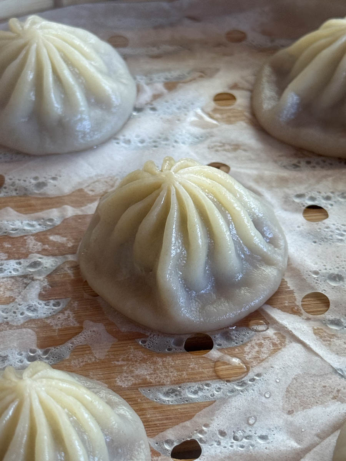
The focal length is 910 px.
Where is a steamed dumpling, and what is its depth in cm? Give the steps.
Location: (182, 247)
Opposite edges: (83, 240), (286, 256)
Size in pixels = sqrt((286 - 83)**2 + (256 - 240)**2) = 204 px
Actual size ~ 5.1 cm
Depth = focal length * actual size / size in pixels = 910 * 5.1 / 204 = 22.8 cm
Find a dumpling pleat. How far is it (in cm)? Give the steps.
Location: (170, 254)
Opposite edges: (167, 320), (173, 187)
Size in pixels = sqrt((173 - 167)**2 + (320 - 187)**2) = 133 px
Actual size ~ 3.2 cm
Depth = focal length * actual size / size in pixels = 910 * 3.2 / 133 = 21.9 cm
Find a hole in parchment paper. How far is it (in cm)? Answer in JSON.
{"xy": [230, 369], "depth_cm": 22.1}
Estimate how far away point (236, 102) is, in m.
0.287
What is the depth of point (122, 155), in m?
0.269
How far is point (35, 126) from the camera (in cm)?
26.3
